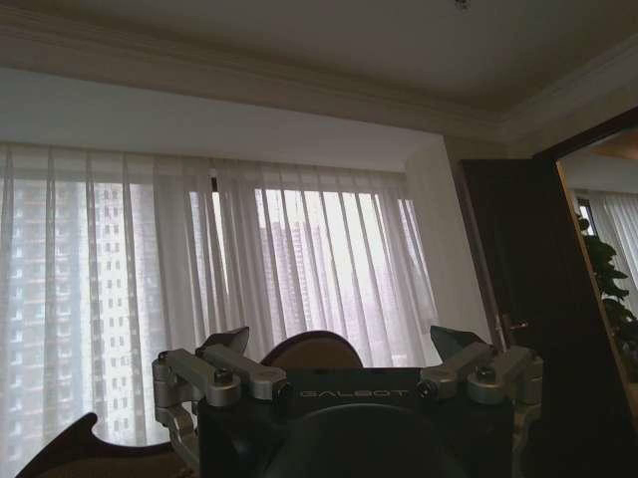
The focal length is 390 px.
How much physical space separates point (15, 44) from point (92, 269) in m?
1.165

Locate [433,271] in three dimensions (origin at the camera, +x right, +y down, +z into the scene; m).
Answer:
(0.791, 0.199, 2.782)

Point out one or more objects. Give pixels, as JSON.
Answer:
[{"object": "curtained window", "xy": [299, 259]}]

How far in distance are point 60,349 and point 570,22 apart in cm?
315.6

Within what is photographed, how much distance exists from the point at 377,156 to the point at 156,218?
1609 mm

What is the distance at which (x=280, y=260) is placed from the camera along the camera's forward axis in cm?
284.6

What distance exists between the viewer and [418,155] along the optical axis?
287.5 cm

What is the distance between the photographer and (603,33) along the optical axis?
7.093 feet

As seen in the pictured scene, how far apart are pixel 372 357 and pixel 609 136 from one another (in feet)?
7.040

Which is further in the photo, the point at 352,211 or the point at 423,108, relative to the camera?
the point at 352,211

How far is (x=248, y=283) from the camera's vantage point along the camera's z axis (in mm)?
2683

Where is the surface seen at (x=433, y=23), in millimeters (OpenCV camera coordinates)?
(543, -1069, 1897)

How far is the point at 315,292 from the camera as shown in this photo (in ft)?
9.560

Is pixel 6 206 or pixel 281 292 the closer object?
pixel 6 206

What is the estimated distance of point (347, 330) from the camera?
2944 millimetres

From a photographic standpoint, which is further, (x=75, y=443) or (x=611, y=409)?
(x=611, y=409)

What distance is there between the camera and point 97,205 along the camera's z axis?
230.9cm

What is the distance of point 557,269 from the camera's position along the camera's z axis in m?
2.525
